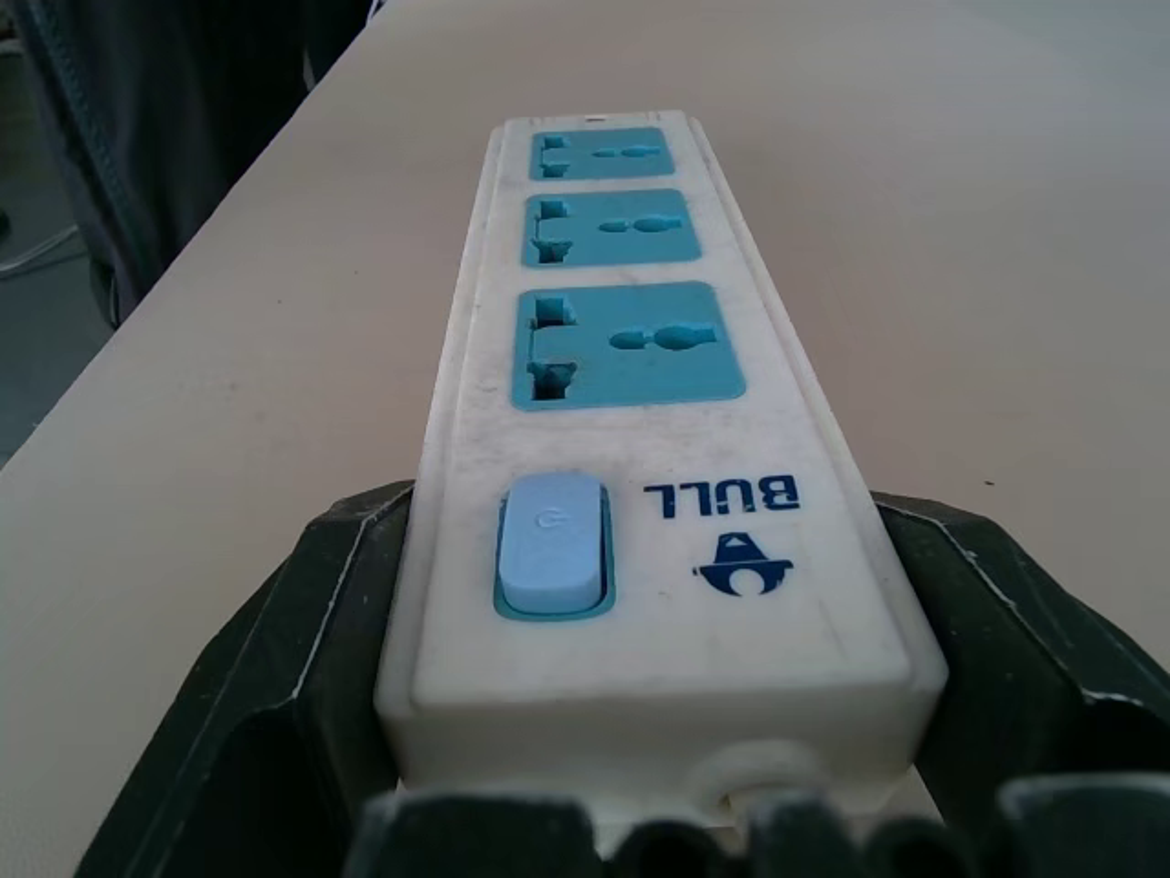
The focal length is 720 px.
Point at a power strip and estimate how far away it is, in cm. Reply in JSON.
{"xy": [631, 366], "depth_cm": 10.4}
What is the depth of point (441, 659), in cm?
6.9
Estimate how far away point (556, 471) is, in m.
0.088
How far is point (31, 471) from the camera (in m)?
0.150
